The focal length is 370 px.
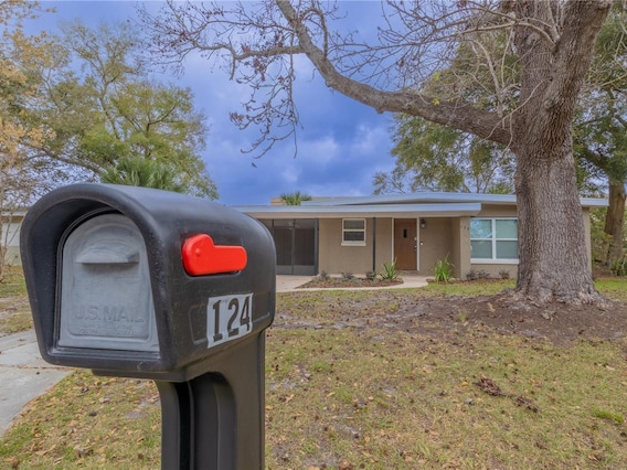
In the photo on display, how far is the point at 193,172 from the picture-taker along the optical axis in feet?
66.5

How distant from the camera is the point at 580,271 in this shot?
17.1ft

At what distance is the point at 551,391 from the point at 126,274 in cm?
353

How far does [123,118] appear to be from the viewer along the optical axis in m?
18.8

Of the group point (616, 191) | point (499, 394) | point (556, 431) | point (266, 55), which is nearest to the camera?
point (556, 431)

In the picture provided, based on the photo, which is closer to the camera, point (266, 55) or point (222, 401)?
point (222, 401)

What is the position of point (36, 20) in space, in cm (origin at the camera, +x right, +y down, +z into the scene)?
(-818, -635, 1096)

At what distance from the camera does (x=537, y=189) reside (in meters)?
5.33

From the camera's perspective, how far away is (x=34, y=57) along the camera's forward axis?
39.4 ft

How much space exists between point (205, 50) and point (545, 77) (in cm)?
552

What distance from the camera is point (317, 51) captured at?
20.7 ft

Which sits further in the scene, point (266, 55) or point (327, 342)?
point (266, 55)

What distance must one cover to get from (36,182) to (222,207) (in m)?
14.7

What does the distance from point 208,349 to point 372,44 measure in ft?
17.2

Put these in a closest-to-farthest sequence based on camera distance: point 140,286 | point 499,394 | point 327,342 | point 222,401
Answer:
point 140,286 < point 222,401 < point 499,394 < point 327,342

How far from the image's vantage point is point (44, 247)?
811 millimetres

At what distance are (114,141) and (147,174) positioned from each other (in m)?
7.75

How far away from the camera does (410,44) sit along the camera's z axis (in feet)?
15.0

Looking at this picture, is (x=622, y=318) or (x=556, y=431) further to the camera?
(x=622, y=318)

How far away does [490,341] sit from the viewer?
4.26 meters

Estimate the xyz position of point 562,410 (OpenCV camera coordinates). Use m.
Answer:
(1.86, 1.32, 2.80)

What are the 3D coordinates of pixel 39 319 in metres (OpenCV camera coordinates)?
(-0.60, 0.18, 0.80)

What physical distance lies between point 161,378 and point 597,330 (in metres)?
5.33
